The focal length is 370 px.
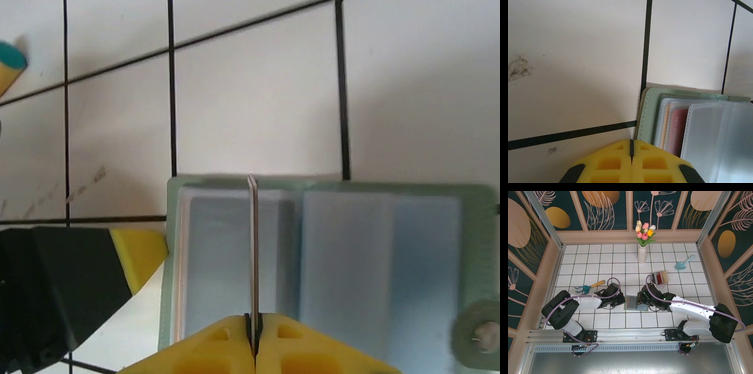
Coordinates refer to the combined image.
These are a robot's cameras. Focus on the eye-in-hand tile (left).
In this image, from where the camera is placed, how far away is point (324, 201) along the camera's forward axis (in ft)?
0.531

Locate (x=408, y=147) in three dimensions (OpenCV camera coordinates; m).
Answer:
(0.066, -0.016, 0.154)

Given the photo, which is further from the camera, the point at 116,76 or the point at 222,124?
the point at 116,76

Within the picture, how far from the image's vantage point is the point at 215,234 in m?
0.185

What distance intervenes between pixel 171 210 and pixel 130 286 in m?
0.050

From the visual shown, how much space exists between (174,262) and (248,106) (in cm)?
9.3

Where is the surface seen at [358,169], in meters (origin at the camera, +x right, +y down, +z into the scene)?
(0.048, -0.008, 0.163)

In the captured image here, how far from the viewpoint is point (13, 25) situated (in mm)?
306

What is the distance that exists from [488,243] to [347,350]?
0.317 feet

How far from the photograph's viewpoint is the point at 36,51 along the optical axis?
288 mm

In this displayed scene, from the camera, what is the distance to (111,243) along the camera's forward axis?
7.02 inches

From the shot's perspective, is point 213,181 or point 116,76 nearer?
point 213,181

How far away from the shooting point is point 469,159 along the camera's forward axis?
0.143 metres

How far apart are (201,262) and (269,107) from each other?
0.281ft

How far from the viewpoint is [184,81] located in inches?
8.45

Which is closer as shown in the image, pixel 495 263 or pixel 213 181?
pixel 495 263

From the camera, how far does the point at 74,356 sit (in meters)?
0.254
